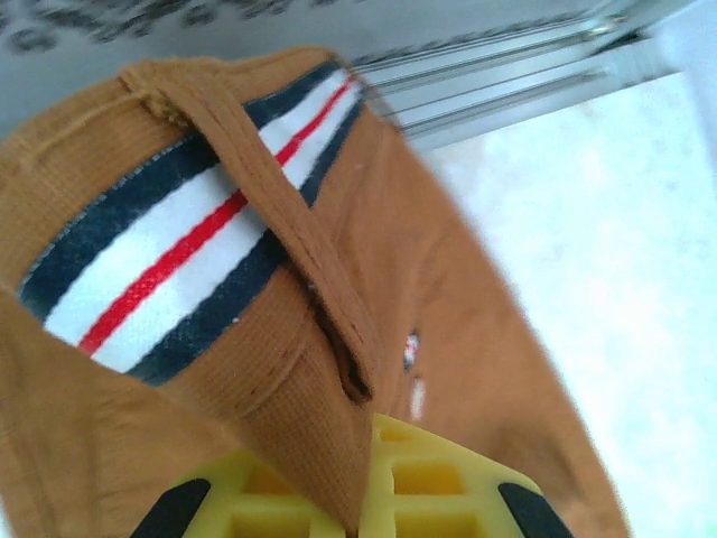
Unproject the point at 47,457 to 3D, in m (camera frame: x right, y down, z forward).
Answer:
(-0.116, 0.071, 0.167)

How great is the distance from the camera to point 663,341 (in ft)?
1.131

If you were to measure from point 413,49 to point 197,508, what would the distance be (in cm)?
32.4

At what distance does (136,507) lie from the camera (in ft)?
0.582

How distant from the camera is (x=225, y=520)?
56 mm

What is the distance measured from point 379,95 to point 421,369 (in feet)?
0.577

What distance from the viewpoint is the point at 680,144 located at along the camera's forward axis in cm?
37.1

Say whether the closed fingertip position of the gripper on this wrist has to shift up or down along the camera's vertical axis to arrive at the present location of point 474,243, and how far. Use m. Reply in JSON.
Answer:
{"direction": "up", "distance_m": 0.052}

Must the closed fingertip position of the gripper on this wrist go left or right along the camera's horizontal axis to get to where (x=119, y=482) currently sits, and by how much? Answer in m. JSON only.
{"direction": "left", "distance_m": 0.094}

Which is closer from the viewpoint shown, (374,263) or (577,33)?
(374,263)

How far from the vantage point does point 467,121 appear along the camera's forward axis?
11.58 inches

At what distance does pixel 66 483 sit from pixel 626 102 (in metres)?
0.432

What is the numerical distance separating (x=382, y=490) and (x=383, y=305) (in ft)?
0.498

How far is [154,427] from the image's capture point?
0.182 m

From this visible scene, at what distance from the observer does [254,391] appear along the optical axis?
0.058 metres

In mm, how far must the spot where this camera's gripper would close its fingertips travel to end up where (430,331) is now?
150

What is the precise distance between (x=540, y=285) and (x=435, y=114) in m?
0.133

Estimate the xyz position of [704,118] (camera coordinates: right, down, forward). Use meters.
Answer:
(0.309, -0.135, 0.382)

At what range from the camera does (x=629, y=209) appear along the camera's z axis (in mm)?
338

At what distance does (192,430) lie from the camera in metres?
0.187

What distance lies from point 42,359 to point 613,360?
34.8cm

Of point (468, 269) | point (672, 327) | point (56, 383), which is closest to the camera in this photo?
point (56, 383)

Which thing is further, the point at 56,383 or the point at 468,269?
the point at 468,269

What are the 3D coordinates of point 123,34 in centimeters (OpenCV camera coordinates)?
(-8.7, -9.1, 16.6)

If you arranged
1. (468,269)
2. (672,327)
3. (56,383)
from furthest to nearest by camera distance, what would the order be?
(672,327) → (468,269) → (56,383)

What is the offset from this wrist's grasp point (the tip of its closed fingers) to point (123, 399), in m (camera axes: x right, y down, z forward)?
(-0.093, 0.017, 0.084)
